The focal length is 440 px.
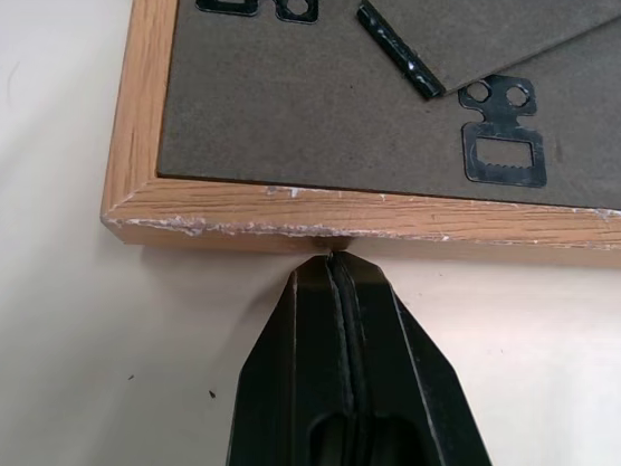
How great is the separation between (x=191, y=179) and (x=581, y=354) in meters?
0.105

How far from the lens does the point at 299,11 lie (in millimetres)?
97

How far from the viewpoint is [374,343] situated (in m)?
0.066

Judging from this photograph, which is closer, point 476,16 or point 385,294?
point 385,294

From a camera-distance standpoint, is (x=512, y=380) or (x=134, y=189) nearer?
(x=134, y=189)

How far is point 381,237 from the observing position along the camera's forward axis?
0.280 feet

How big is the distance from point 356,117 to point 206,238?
0.132ft

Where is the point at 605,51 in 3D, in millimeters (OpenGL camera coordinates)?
(75, 46, -111)

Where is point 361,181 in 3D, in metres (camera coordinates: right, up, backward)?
(0.010, 0.010, -0.089)

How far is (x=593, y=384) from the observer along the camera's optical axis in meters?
0.112

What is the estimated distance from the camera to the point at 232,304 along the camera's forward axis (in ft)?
0.336

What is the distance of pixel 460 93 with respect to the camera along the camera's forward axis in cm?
10.0

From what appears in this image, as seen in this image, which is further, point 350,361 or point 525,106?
point 525,106

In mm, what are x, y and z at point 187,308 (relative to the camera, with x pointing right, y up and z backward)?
(-29, -18, -102)

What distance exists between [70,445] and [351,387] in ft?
0.222

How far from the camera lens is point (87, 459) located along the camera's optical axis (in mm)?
91

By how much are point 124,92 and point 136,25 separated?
16 mm

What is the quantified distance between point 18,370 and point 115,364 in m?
0.021

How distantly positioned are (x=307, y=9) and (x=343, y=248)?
5.5 centimetres

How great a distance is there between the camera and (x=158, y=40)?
0.086 m

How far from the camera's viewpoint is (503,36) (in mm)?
104
